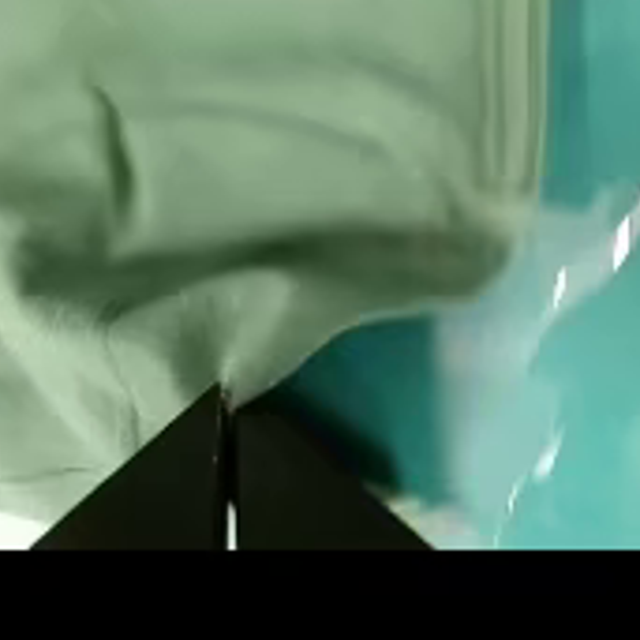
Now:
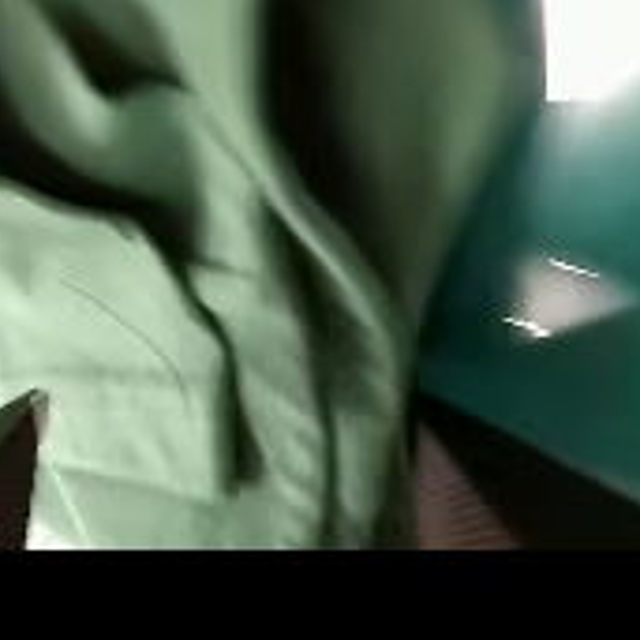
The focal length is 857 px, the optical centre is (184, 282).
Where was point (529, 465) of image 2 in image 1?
on the gripper
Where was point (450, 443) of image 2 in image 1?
on the gripper
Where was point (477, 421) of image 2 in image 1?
on the gripper
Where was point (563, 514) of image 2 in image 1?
on the gripper
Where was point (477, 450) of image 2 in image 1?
on the gripper
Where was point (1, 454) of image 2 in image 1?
on the gripper
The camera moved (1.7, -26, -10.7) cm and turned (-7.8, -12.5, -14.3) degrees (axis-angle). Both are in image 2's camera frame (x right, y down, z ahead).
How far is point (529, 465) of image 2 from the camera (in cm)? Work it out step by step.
In image 1: it moves with the camera, so can't triangulate
Estimated depth ≈ 13.1 cm
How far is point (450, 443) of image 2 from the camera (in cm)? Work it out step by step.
In image 1: it moves with the camera, so can't triangulate
Estimated depth ≈ 14.1 cm
